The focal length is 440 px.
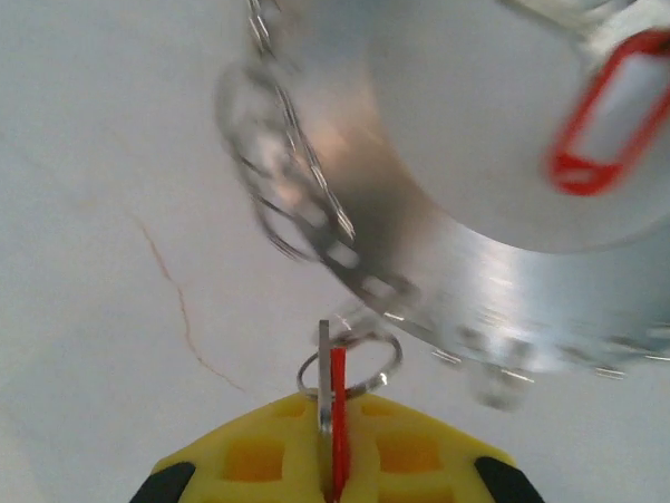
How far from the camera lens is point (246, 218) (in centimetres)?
16.9

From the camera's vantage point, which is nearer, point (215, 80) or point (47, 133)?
point (215, 80)

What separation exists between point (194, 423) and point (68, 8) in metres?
0.19

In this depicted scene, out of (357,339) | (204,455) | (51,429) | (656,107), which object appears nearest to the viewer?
(204,455)

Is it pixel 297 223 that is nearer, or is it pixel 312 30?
pixel 312 30

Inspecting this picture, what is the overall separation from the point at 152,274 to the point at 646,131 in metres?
0.19

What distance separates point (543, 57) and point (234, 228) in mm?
120

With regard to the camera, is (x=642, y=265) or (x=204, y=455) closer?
(x=204, y=455)

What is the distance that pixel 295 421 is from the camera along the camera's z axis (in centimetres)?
7.7

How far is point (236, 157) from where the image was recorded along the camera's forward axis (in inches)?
6.26

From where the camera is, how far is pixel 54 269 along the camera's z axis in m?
0.20

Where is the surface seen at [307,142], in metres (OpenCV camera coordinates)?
(-0.010, -0.038, 0.152)

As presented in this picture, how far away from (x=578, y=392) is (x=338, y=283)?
0.349 ft

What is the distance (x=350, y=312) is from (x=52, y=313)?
0.15 metres

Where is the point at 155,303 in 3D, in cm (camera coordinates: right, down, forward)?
(-8.1, 2.4, 19.6)

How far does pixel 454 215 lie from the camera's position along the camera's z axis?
154 mm

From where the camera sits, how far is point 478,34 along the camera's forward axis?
128 mm

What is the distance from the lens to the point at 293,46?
13.9 centimetres

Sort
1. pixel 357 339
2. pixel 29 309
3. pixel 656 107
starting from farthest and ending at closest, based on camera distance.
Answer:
pixel 29 309 → pixel 357 339 → pixel 656 107

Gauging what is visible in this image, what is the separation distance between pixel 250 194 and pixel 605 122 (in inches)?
4.71

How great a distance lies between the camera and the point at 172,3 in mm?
140

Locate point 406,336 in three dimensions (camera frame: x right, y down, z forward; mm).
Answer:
(29, 35, 180)

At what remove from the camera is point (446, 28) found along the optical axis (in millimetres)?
129
